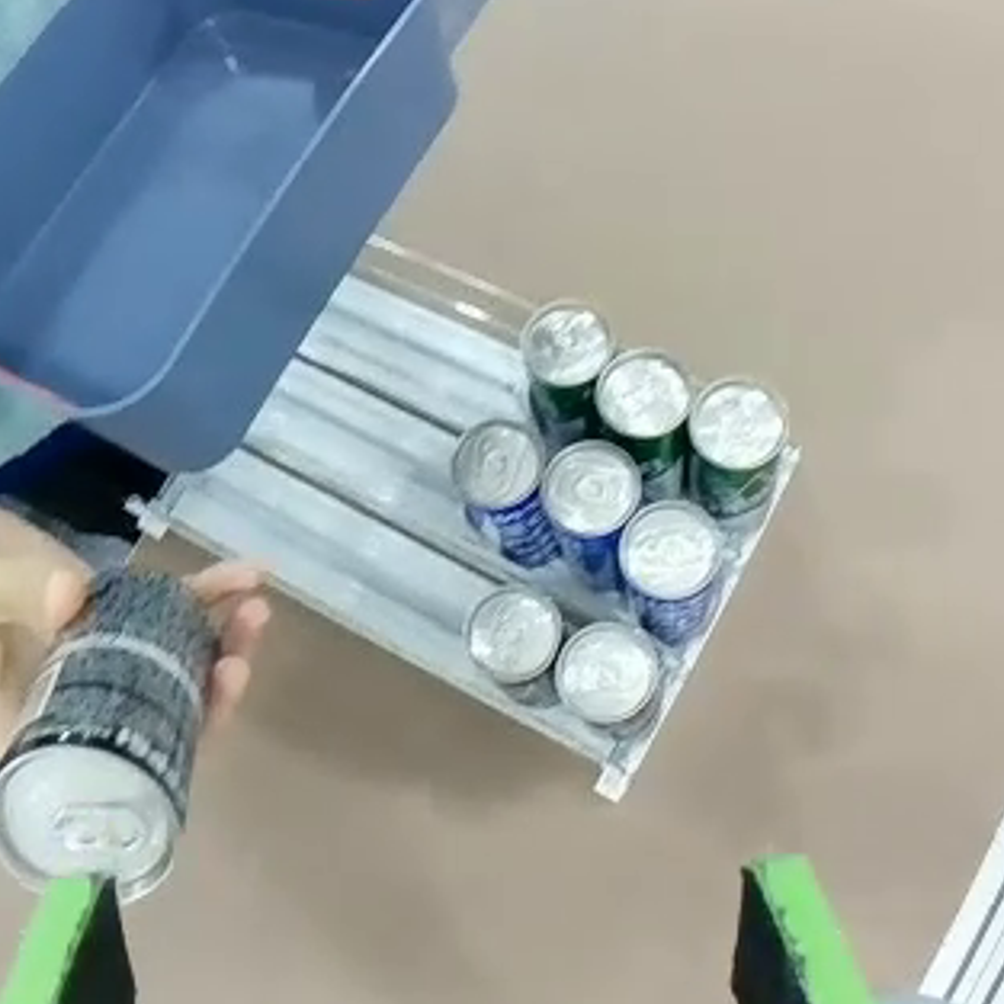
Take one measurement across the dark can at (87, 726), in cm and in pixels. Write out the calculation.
Actual span ≈ 4.8 cm
Edges: (28, 706), (192, 761)
Span in the image = √((192 - 28)² + (761 - 706)²) = 173 px
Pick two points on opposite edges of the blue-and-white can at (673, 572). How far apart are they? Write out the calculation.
Actual span ≈ 4.9 cm
Edges: (623, 572), (720, 572)
Span in the image = 720 - 623 = 97 px
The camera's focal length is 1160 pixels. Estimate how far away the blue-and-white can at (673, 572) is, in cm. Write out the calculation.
Distance = focal length · actual span / span in the image = 1160 · 4.9 / 97 = 58.6 cm
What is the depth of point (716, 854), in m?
0.665
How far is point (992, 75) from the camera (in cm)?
77.1
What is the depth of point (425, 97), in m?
0.550
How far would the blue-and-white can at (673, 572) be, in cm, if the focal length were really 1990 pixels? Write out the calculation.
Distance = focal length · actual span / span in the image = 1990 · 4.9 / 97 = 100.5 cm
